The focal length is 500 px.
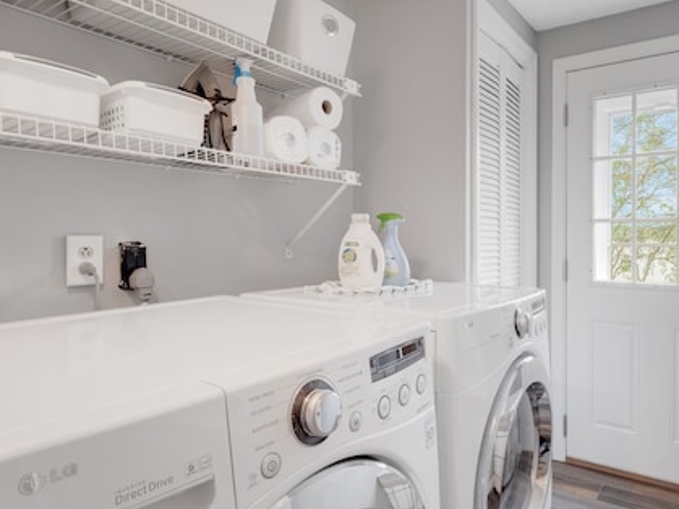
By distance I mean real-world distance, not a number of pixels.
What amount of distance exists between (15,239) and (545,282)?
2275 mm

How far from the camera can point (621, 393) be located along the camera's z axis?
2313 millimetres

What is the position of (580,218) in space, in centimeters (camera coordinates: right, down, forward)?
(125, -19, 241)

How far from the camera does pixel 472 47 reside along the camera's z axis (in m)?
1.86

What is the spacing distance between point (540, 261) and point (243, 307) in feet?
6.02

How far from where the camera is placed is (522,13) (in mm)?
2347

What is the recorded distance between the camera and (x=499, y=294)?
1.49 m

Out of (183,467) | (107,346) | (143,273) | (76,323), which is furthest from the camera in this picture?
(143,273)

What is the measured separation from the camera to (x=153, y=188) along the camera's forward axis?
4.90 ft

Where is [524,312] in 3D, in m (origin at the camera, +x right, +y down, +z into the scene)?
(0.53, 0.16, 1.37)

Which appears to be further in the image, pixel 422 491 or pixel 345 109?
pixel 345 109

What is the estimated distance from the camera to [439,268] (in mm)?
1930

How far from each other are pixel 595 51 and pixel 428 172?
4.11 ft

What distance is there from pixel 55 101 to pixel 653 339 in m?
2.46

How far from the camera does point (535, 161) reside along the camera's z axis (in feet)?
8.34

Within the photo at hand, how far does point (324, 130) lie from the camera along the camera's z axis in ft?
5.19

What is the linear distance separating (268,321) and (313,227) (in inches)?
36.8

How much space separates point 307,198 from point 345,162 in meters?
0.31

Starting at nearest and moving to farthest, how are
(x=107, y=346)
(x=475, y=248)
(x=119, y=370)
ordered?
(x=119, y=370) → (x=107, y=346) → (x=475, y=248)

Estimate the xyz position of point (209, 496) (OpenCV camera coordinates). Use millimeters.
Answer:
(-142, 272, 593)

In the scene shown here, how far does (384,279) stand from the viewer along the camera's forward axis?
1.65m

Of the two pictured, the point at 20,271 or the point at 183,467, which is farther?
the point at 20,271

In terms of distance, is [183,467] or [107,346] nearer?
[183,467]
